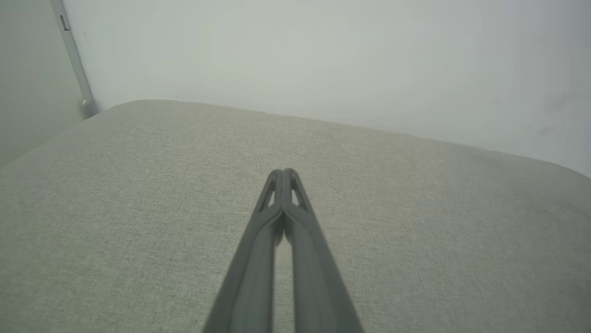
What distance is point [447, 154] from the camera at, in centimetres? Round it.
~43 centimetres
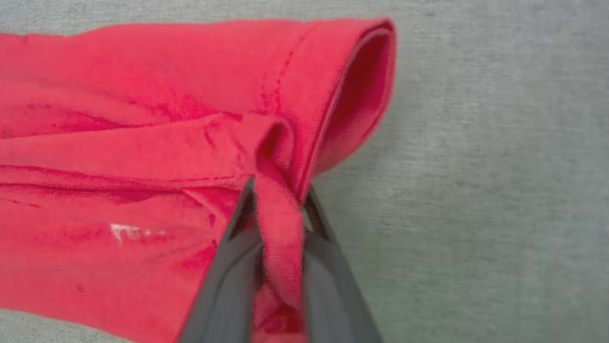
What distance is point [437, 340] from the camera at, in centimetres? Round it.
~14 centimetres
